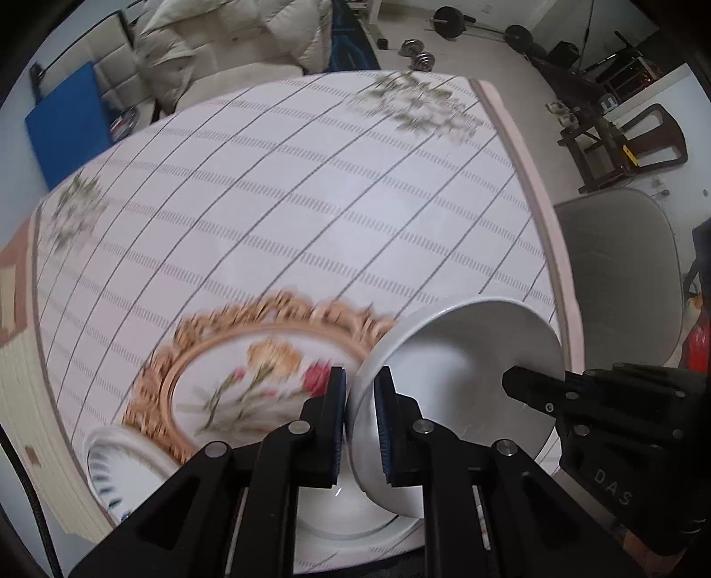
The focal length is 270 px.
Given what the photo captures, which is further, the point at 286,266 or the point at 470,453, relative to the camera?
the point at 286,266

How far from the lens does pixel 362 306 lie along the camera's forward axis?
27.5 cm

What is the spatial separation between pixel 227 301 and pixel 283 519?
250mm

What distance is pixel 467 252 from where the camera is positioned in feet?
0.97

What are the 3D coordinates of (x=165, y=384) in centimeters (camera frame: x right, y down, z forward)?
(-21.5, 9.2, 24.1)

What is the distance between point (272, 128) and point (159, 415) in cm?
36.7

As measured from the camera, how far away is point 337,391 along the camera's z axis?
0.322ft

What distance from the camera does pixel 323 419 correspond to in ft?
0.27

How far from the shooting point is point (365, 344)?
0.27 m

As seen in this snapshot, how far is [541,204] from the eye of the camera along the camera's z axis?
0.32 metres

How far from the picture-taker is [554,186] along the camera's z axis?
1.20 m

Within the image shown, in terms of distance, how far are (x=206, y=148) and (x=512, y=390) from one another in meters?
0.38

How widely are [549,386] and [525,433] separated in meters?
0.05

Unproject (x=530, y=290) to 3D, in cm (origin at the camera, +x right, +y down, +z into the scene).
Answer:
(22.7, -1.5, 30.6)

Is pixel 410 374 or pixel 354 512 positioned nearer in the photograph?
pixel 410 374

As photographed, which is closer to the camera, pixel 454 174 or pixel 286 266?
pixel 286 266

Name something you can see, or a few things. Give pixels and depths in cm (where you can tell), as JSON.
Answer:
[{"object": "small blue-striped white bowl", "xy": [111, 467]}, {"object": "gold-rimmed floral plate", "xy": [249, 378], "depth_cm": 25.6}, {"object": "round table", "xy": [289, 214], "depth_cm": 26.9}, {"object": "plain white plate", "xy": [338, 520], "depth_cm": 20.4}, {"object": "tablecloth", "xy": [311, 200], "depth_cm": 27.3}]

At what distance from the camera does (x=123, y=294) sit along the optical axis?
23.7cm
